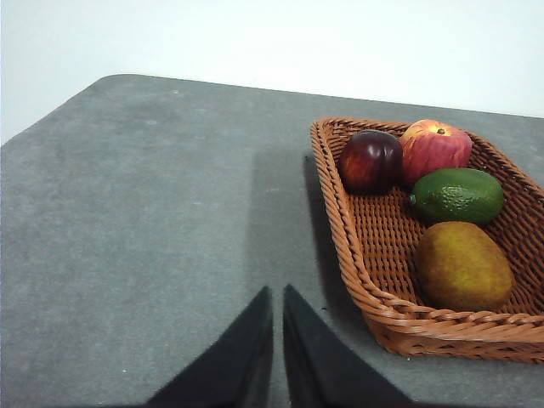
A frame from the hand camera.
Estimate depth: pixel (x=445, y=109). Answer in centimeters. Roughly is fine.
The depth is 73 centimeters.
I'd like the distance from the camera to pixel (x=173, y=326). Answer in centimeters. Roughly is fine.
I'd say 25 centimeters.
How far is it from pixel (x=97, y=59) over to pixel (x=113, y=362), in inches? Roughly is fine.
Looks like 24 inches.
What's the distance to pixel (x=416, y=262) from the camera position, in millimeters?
It's 297 millimeters away.
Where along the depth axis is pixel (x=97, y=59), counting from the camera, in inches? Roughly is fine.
26 inches.
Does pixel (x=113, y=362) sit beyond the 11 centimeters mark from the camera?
Yep
